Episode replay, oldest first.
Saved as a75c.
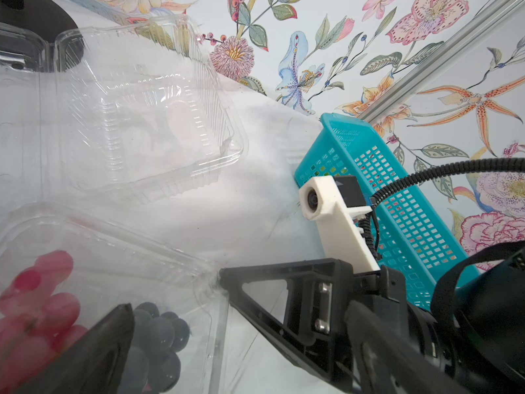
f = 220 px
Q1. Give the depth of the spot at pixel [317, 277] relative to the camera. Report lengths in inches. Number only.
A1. 5.6

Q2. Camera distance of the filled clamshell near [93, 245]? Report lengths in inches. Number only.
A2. 6.2

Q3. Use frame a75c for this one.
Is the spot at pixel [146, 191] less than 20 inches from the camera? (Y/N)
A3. Y

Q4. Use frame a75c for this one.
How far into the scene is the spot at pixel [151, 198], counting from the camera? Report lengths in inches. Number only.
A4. 8.2

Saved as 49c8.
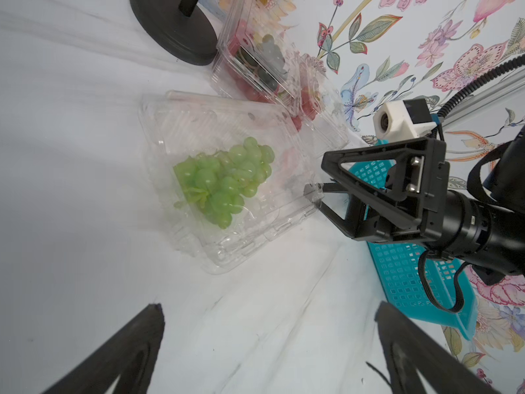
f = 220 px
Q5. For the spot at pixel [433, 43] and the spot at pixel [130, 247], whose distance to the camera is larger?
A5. spot at pixel [433, 43]

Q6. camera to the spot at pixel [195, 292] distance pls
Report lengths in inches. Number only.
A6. 7.5

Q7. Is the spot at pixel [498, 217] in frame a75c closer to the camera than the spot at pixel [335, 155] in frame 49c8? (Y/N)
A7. N

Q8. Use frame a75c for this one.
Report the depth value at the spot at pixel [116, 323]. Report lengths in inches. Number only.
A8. 3.1

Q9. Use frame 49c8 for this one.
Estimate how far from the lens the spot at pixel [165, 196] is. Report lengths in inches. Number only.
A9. 7.9

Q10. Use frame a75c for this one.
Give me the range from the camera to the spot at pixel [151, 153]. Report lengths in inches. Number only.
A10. 9.1

